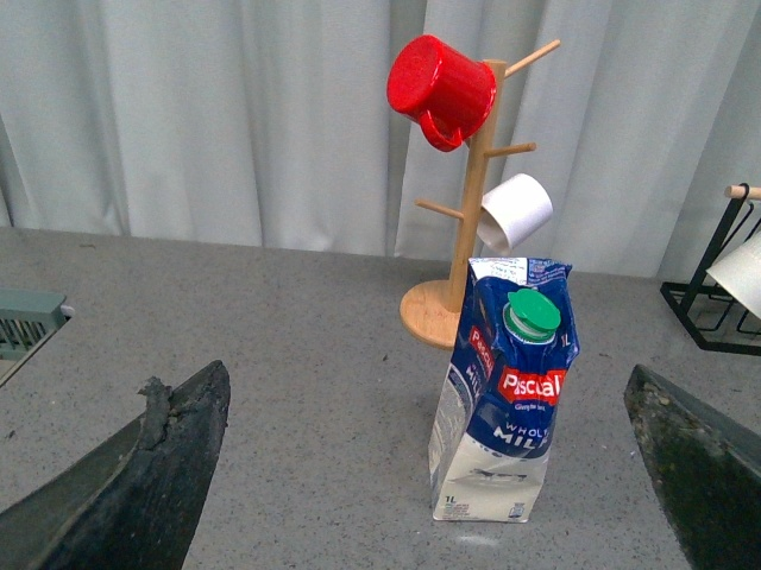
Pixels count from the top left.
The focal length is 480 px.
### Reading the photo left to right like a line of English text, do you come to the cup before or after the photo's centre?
after

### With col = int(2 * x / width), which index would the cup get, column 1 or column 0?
column 1

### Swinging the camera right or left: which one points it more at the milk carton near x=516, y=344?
right

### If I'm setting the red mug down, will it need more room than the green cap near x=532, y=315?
yes

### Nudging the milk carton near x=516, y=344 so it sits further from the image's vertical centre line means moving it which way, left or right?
right

